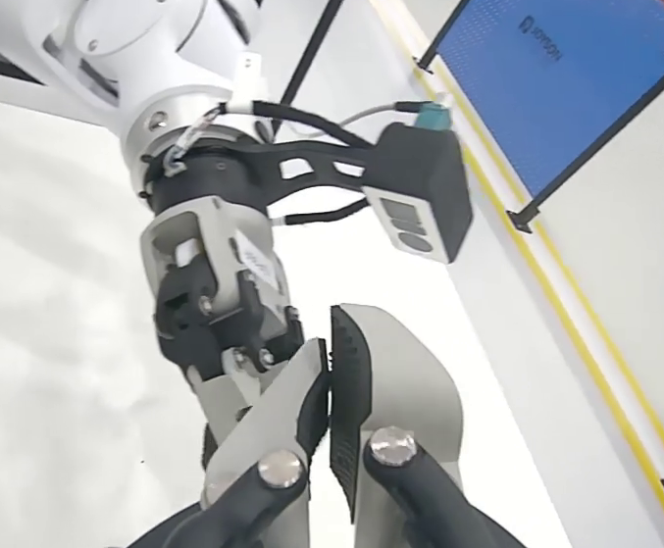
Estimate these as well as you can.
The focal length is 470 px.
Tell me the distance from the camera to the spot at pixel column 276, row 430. 0.3ft
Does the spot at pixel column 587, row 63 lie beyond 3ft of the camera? yep
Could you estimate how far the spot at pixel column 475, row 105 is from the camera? 6.0ft
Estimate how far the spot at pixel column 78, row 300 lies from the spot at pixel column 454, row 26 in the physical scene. 6.3ft
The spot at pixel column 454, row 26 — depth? 6.1ft
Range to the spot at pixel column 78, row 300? 1.2ft
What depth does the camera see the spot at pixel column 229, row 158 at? 0.8ft
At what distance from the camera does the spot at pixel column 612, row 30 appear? 4.9ft
